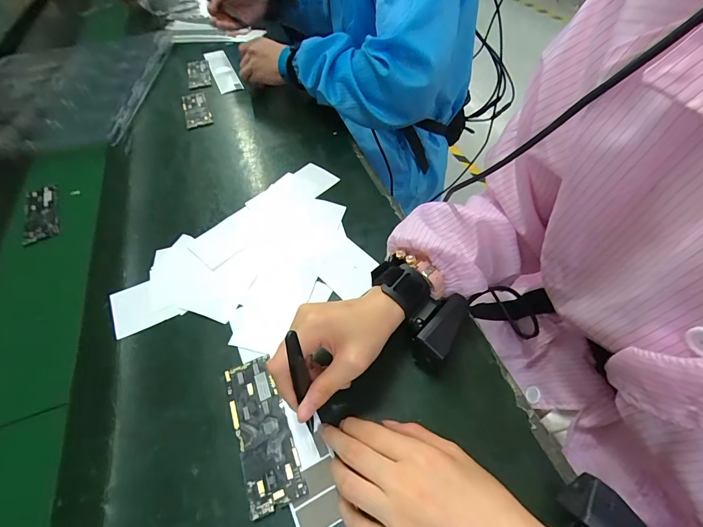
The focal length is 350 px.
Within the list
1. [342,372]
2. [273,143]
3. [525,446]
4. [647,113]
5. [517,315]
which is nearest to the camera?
[647,113]

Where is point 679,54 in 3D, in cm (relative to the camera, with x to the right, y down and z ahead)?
(14.7, -9.4, 15.5)

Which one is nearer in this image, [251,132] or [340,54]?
[340,54]

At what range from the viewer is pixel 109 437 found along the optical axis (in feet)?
0.976

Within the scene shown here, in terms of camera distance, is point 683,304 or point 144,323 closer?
point 683,304

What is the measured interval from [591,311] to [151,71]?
0.766 m

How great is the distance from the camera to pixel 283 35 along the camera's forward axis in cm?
84.6

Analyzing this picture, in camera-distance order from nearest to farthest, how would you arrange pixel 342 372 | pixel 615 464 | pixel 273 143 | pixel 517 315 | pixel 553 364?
pixel 342 372
pixel 615 464
pixel 553 364
pixel 517 315
pixel 273 143

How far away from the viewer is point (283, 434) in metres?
0.294

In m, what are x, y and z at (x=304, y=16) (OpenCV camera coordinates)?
(-0.101, -0.528, 0.738)

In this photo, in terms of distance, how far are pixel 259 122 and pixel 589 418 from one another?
2.011ft

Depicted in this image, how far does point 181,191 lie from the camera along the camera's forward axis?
19.44 inches

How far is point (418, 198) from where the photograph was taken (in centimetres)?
83.9

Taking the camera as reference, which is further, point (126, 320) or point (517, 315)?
point (517, 315)

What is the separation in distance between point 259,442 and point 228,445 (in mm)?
28

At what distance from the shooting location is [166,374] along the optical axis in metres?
0.334

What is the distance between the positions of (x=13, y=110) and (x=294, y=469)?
2.616ft

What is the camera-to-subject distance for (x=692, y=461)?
0.688 feet

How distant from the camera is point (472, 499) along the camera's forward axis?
221 millimetres

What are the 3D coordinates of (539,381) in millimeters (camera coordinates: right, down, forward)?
(220, 138, 404)

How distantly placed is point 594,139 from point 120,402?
418 mm

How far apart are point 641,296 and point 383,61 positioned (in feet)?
1.305

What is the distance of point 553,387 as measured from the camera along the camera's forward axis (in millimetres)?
387
